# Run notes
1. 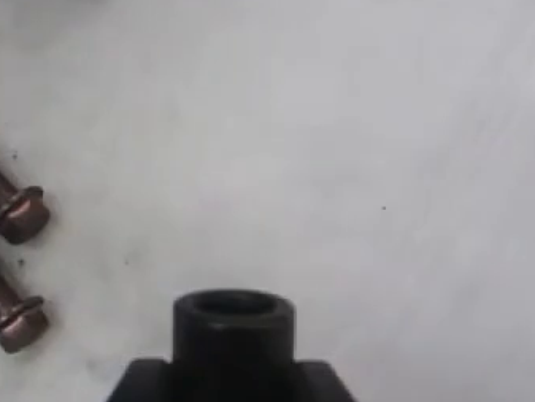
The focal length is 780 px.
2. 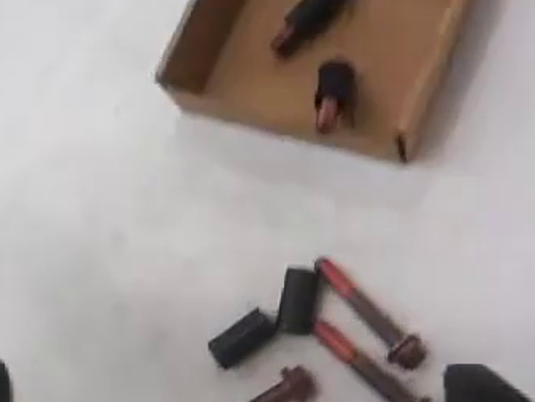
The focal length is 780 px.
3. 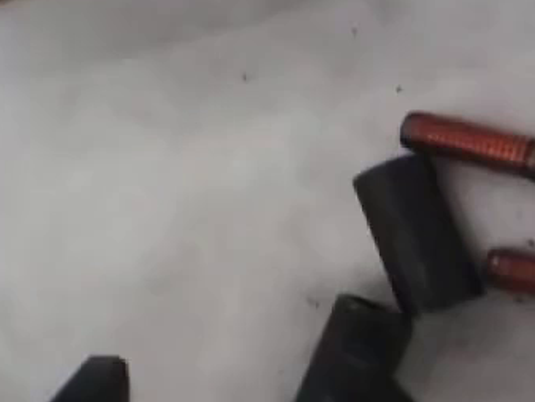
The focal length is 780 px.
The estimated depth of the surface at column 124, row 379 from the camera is 11.3 cm.
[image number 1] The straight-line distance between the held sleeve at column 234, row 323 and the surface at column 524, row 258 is 18.1 cm.
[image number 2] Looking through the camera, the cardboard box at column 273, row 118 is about 42.8 cm away.
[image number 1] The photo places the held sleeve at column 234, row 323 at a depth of 10.6 cm.
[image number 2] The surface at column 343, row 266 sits 41.2 cm from the camera.
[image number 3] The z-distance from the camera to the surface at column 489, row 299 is 16.9 cm.
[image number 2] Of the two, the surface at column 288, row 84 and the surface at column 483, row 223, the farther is the surface at column 288, row 84.
